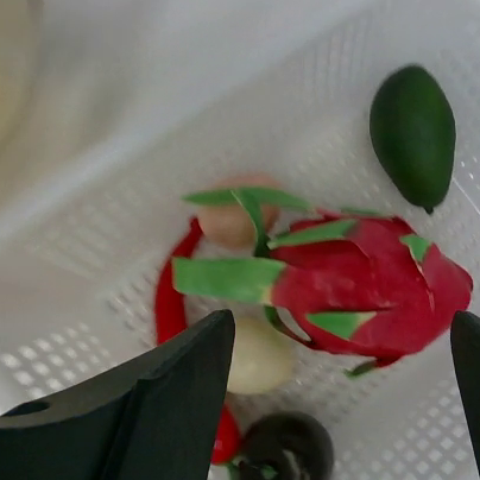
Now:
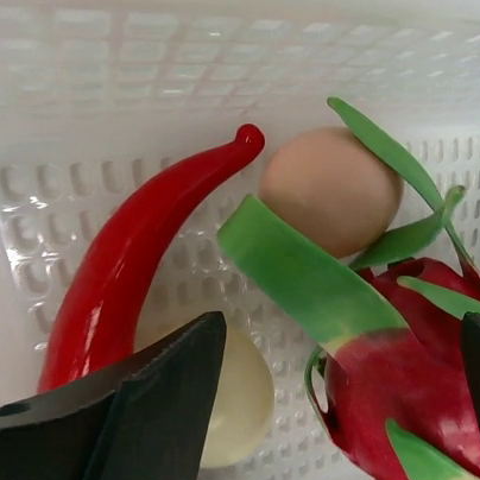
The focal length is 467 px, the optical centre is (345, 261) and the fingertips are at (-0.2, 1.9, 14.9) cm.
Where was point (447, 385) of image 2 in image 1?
[320, 278]
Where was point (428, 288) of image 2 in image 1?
[287, 239]
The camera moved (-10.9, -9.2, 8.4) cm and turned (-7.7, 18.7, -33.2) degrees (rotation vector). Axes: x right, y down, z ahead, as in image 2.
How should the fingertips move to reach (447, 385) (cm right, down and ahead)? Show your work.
Same point in image 1: (320, 278)
Lens distortion: small
Corrected for the turn = (320, 278) rotated by (7.7, -18.7, 33.2) degrees = (180, 153)
Parallax in x = 180 - 447 = -267 px
Pixels from centre = 180 - 345 = -165 px
Depth = (focal length × move right - pixels from centre × move ahead) / parallax = (467 × (-10.9) - (-165) × 8.4) / (-267) = (-5090.3 - (-1386)) / (-267) = -3704.3 / (-267) = 13.9 cm
Right of the camera = (x - centre x) × depth / focal length = (447 - 345) × 13.9 / 467 = 3.0 cm
Down from the camera = (y - centre y) × depth / focal length = (385 - 261) × 13.9 / 467 = 3.7 cm
From the fingertips = (right, down, depth) - fingertips = (3.0, 3.7, 13.9) - (-0.2, 1.9, 14.9) = (3.2, 1.8, -1.0) cm
Between the fingers? maybe
